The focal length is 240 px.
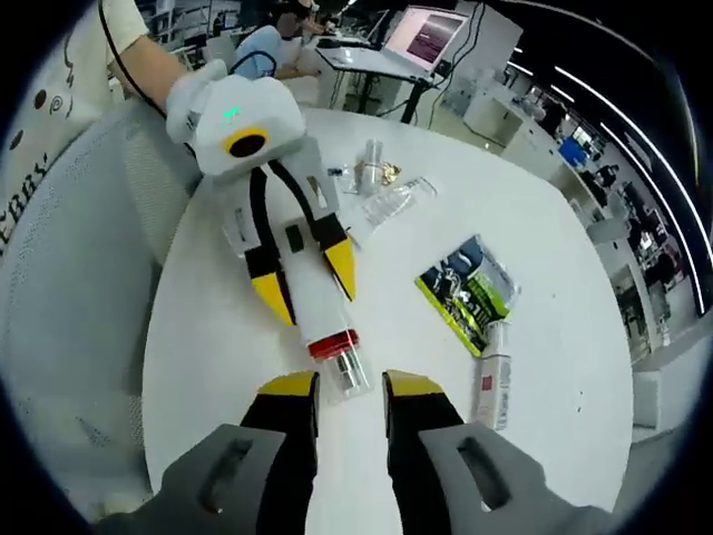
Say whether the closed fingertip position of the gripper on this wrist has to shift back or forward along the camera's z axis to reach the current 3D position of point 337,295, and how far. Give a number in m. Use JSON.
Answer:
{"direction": "forward", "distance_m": 0.050}

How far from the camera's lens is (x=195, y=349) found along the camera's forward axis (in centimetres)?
17.4

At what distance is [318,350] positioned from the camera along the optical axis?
156mm

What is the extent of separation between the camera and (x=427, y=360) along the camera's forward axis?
218 mm

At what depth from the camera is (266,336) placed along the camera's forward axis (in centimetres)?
19.9

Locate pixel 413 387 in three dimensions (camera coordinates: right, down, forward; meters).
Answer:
(0.027, 0.052, 0.092)

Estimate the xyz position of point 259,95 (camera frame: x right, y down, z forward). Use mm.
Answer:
(-51, -95, 97)

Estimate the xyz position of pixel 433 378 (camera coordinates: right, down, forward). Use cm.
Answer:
(8.2, 11.1, 20.9)

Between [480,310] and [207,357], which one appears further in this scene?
[480,310]

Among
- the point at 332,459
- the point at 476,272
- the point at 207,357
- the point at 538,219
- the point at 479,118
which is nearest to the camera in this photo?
the point at 332,459

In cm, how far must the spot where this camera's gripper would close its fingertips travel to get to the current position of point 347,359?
3.3

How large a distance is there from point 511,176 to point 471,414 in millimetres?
645

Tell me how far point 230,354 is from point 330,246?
132 mm

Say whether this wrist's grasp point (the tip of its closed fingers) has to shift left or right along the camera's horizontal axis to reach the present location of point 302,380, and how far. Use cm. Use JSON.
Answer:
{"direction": "left", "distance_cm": 3.4}

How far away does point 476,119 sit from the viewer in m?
2.586

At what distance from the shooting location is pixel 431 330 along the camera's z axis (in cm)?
23.7

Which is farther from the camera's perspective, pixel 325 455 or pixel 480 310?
pixel 480 310

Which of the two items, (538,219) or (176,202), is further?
(538,219)

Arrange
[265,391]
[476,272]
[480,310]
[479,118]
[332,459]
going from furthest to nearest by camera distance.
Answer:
[479,118] → [476,272] → [480,310] → [332,459] → [265,391]

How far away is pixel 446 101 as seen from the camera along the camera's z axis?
3022 mm

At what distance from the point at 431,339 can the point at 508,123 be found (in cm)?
379.9

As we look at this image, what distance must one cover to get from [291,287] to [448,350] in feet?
0.571

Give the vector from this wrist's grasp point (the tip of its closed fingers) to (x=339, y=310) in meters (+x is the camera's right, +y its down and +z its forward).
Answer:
(-0.021, -0.025, 0.043)

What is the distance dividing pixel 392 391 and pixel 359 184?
0.986ft

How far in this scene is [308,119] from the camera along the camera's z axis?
1.405ft

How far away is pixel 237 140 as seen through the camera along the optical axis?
0.358 feet

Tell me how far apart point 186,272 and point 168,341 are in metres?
0.078
